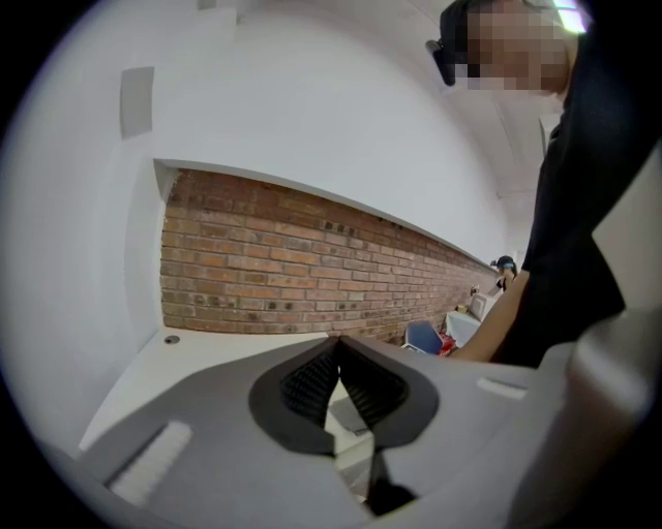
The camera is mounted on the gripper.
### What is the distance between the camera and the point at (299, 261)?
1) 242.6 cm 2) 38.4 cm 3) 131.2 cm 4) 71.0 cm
4) 71.0 cm

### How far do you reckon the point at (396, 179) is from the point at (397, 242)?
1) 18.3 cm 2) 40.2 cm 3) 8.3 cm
2) 40.2 cm

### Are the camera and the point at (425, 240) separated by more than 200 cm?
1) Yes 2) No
2) No

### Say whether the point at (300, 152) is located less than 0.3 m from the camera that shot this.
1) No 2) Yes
1) No

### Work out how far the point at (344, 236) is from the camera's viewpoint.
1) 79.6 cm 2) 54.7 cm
1) 79.6 cm

